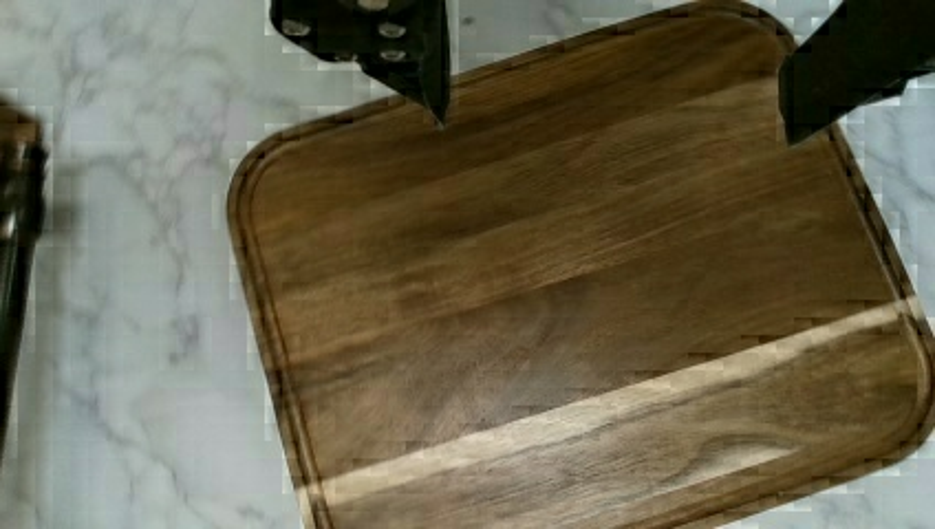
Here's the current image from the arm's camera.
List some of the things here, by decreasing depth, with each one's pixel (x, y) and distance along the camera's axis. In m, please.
- wooden cutting board: [611, 292], 0.426 m
- dark knife: [23, 159], 0.376 m

